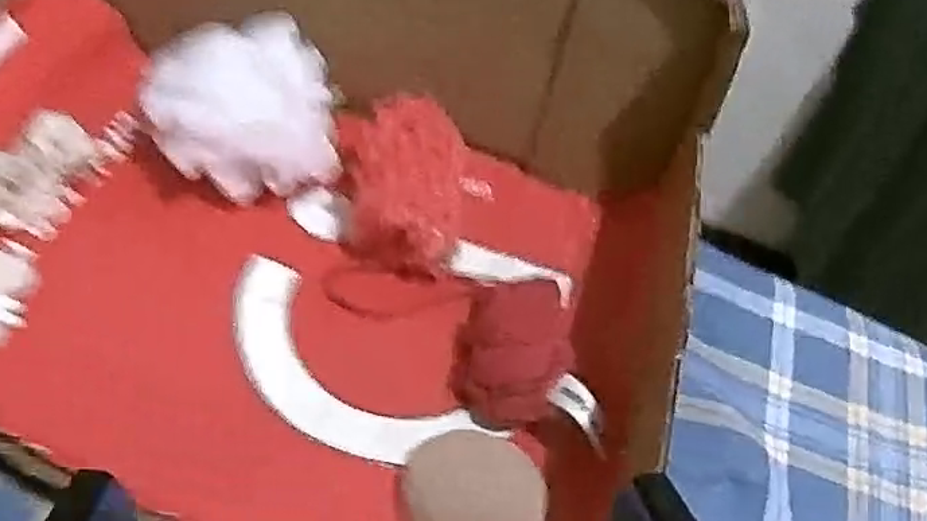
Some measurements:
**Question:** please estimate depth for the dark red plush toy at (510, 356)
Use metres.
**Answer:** ~0.314 m

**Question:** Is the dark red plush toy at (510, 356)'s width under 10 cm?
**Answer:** Yes

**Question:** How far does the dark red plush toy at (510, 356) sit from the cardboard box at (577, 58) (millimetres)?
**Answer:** ~155 mm

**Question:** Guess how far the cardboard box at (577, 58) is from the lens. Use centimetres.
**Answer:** ~37.8 cm

